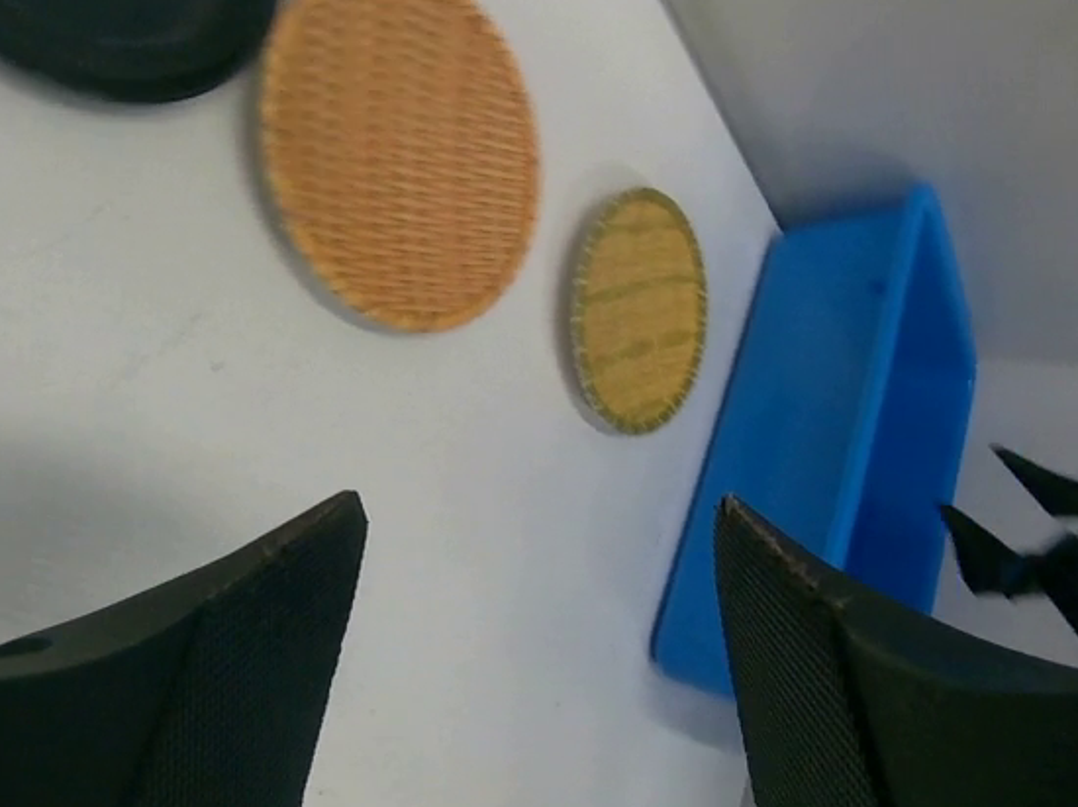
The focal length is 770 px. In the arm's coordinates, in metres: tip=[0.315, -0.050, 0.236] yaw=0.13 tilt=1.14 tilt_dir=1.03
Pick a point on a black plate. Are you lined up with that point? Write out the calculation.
Black plate: pixel (122, 20)
Going straight down, the gripper lands at: (60, 425)
Gap right in the image ~ 0.021 m
Gap up in the image ~ 0.147 m
Image right, in the arm's axes = (cos(yaw), sin(yaw)) = (cos(0.13), sin(0.13)) = (0.992, 0.130)
Image up, in the arm's axes = (-sin(yaw), cos(yaw)) = (-0.130, 0.992)
Move = gap right * image right + gap up * image up = 0.021 * (0.992, 0.130) + 0.147 * (-0.130, 0.992) = (0.002, 0.149) m
Target = tip + move = (0.315, -0.050) + (0.002, 0.149) = (0.317, 0.099) m
Length of the move = sqrt(0.002**2 + 0.149**2) = 0.149 m
Lined up (within 0.02 m)? 0.149 >= 0.02, so no
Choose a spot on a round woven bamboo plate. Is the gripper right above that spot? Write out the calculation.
Round woven bamboo plate: pixel (396, 118)
Going straight down, the gripper lands at: (60, 425)
Gap right in the image ~ 0.150 m
Gap up in the image ~ 0.142 m
Image right, in the arm's axes = (cos(yaw), sin(yaw)) = (cos(0.13), sin(0.13)) = (0.992, 0.130)
Image up, in the arm's axes = (-sin(yaw), cos(yaw)) = (-0.130, 0.992)
Move = gap right * image right + gap up * image up = 0.150 * (0.992, 0.130) + 0.142 * (-0.130, 0.992) = (0.130, 0.160) m
Target = tip + move = (0.315, -0.050) + (0.130, 0.160) = (0.445, 0.110) m
Length of the move = sqrt(0.130**2 + 0.160**2) = 0.206 m
Lined up (within 0.02 m)? 0.206 >= 0.02, so no
